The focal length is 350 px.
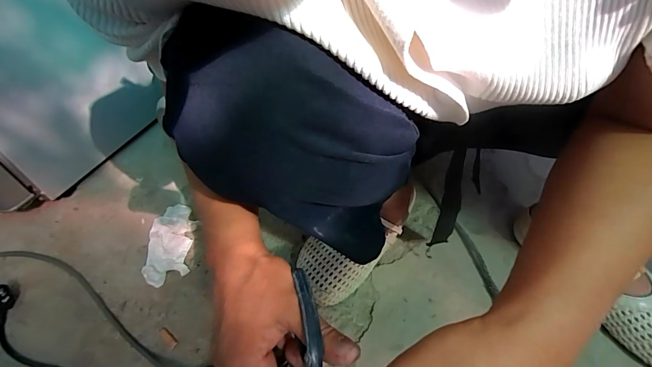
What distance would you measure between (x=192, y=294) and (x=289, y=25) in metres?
0.468

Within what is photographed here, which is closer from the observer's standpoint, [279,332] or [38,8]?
[279,332]

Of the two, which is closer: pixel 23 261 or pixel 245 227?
pixel 245 227

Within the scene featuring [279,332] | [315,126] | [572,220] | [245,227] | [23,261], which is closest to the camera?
[315,126]

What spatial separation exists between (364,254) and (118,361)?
0.380 metres

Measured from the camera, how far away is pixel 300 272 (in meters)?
0.258

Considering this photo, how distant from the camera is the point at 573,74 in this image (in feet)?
0.594

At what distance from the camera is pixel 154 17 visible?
18.6 cm

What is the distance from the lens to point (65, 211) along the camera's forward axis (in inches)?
25.23

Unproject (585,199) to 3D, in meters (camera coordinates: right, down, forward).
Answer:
(0.163, 0.010, 0.218)

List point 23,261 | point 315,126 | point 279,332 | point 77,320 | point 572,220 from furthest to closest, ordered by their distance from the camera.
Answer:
point 23,261 > point 77,320 > point 279,332 > point 572,220 > point 315,126

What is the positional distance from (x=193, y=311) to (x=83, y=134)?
41.1cm

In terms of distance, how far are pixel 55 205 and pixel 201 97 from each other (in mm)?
669

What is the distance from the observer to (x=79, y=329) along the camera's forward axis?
1.640 feet

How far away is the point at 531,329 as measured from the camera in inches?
7.03

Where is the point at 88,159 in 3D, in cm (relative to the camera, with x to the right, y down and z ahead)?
(-46.0, -4.7, 67.3)

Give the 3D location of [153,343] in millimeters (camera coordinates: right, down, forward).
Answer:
(-236, 220, 476)

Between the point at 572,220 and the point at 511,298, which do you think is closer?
the point at 511,298

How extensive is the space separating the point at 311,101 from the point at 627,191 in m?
0.196

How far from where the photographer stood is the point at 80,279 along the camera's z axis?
556 millimetres

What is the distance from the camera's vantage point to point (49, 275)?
558 mm

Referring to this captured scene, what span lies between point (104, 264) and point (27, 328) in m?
0.120

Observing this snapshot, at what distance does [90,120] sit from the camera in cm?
66.0
